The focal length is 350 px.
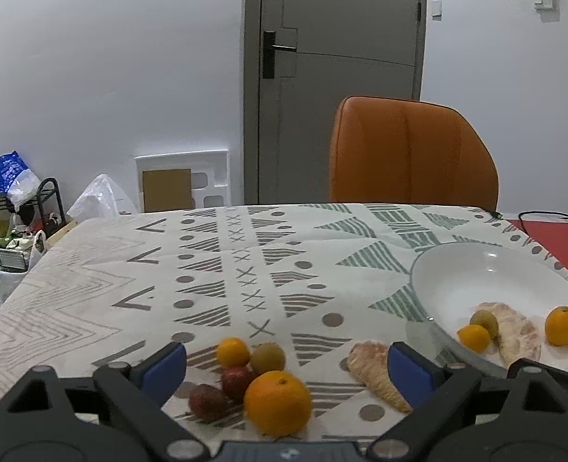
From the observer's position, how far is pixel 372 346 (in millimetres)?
243

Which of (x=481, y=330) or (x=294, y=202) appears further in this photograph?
(x=294, y=202)

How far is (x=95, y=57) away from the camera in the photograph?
1336mm

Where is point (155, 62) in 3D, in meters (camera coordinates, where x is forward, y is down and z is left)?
(1.406, -0.787, 0.587)

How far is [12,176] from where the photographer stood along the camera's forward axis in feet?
4.358

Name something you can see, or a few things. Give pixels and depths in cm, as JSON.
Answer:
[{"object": "rack", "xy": [4, 226], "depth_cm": 142.8}, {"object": "green fruit", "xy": [267, 356], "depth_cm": 22.9}, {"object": "orange chair", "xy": [412, 151], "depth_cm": 79.5}, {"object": "white plate", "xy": [447, 269], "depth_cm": 32.9}]

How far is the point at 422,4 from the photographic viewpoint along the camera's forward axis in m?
1.405

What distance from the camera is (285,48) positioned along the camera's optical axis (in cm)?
146.4

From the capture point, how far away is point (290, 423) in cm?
18.4

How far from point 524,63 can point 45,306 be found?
4.520 ft

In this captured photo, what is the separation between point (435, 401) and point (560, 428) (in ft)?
0.108

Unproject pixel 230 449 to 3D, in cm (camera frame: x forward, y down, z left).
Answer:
(5.5, 4.0, 1.0)

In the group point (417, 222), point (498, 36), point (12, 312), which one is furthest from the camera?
point (498, 36)

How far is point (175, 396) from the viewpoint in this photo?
21.5cm

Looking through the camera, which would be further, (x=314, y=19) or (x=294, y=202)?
(x=294, y=202)

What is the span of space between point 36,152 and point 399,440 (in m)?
1.966

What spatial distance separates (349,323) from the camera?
0.929ft

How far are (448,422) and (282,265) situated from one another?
0.304 m
